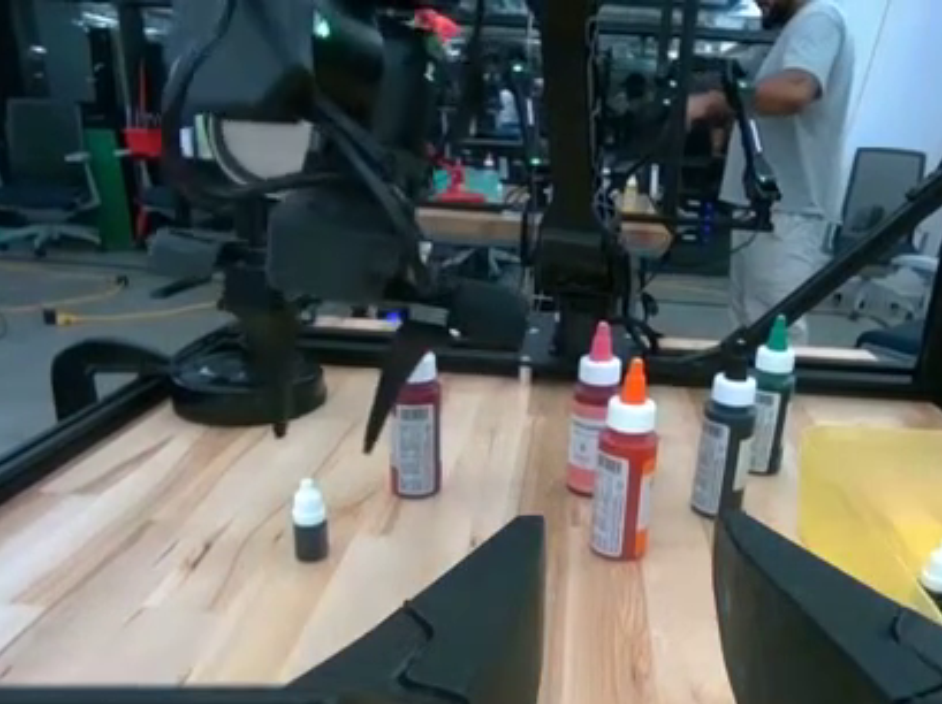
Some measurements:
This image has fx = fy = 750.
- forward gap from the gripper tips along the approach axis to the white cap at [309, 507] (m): 0.281
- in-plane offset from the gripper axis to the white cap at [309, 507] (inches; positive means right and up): [-6.2, -5.3]
